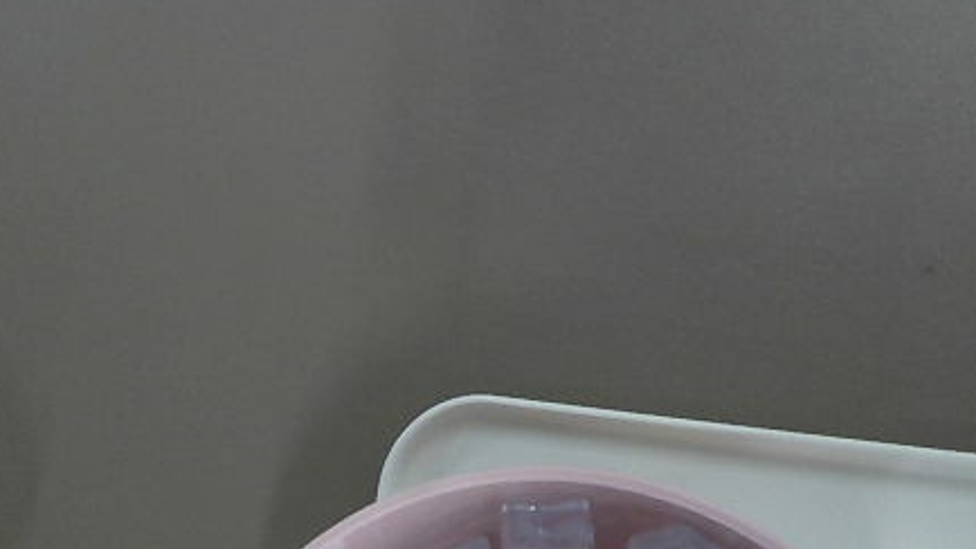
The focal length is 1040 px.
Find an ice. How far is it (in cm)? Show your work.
Location: (547, 538)
Endpoints: (502, 547), (592, 547)
Size in the image = 592 - 502 = 90 px
Actual size ≈ 2.5 cm
Distance from the camera = focal length * actual size / size in the image = 1040 * 2.5 / 90 = 28.9 cm
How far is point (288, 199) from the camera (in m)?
0.383
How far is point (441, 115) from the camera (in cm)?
37.8
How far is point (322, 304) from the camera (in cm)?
37.5
